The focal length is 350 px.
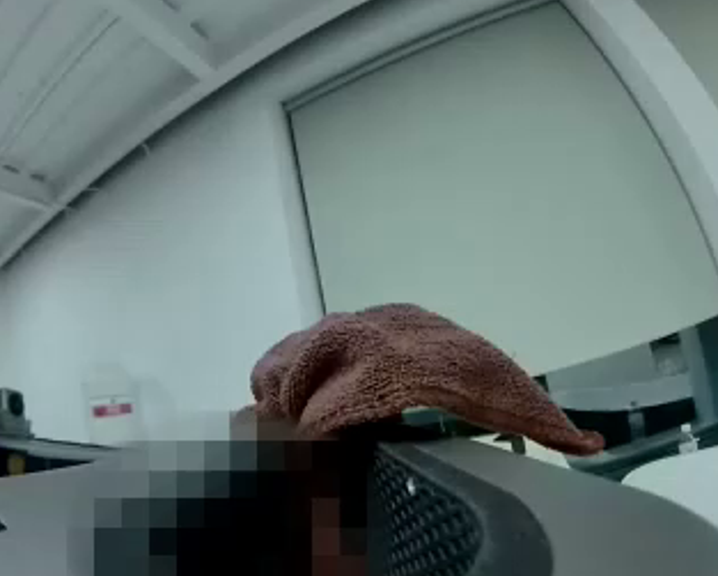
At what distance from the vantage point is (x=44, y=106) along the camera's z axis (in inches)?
59.03

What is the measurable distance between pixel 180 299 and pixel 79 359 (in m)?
1.112

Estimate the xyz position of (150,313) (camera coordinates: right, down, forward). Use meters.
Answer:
(-1.148, 0.159, 1.718)

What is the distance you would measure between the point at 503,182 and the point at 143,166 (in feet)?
7.107

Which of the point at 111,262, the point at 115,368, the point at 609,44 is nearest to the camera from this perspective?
the point at 609,44

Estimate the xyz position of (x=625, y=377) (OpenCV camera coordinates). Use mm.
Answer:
(1356, 474, 1558)

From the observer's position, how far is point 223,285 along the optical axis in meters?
1.559

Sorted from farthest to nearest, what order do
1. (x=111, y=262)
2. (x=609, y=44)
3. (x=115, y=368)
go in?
(x=111, y=262)
(x=115, y=368)
(x=609, y=44)

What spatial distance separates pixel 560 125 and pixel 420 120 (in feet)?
2.020

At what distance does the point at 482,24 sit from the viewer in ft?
4.749

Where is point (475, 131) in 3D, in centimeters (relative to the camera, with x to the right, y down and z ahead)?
(52.4, -67.0, 140.3)

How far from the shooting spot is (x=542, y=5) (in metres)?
1.349

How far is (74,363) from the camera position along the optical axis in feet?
6.379

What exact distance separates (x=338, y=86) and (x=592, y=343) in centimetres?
167.7

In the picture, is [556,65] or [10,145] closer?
[556,65]

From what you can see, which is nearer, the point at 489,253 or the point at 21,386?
the point at 489,253

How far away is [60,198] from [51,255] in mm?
543

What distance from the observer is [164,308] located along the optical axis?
1.684m

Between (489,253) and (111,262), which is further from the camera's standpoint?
(111,262)

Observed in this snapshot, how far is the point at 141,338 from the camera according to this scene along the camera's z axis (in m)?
1.714

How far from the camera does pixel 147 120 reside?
1729 mm

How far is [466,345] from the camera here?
4.04 inches

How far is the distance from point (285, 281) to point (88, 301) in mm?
1635
